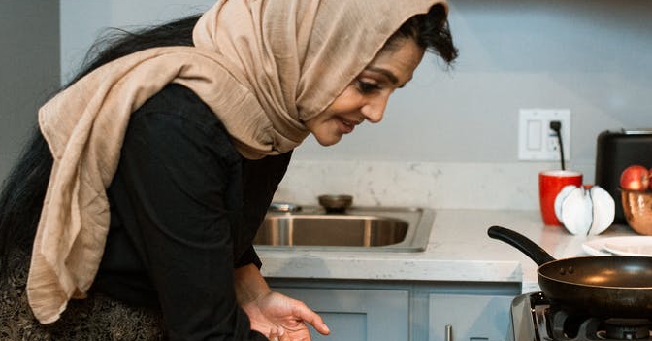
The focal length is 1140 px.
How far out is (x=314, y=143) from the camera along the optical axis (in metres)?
2.59

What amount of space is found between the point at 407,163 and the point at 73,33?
32.4 inches

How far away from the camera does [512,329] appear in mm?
1395

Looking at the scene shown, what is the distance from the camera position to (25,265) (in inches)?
55.9

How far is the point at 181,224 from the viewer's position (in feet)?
3.92

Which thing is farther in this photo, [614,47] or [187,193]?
[614,47]

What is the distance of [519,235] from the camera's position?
162 cm

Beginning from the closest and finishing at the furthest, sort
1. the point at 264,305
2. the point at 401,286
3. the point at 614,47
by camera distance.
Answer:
the point at 264,305, the point at 401,286, the point at 614,47

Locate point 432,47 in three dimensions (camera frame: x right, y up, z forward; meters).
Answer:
(0.12, 0.14, 1.34)

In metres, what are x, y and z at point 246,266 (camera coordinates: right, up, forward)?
(-0.12, -0.14, 1.70)

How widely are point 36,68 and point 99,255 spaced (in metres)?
1.27

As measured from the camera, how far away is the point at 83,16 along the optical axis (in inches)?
104

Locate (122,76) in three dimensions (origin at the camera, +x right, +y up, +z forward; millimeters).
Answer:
(-224, 103, 1272)

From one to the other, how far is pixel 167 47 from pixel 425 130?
4.37 feet

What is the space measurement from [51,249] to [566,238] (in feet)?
3.93

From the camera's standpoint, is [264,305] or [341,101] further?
[264,305]

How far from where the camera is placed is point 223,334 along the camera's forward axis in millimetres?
1218

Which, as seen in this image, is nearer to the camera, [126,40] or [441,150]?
[126,40]

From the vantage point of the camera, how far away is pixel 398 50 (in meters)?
1.28

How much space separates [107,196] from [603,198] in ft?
3.98

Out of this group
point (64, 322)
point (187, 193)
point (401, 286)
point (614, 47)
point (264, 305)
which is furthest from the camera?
point (614, 47)

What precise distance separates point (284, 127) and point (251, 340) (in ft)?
0.85

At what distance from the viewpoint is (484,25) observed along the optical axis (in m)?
2.54
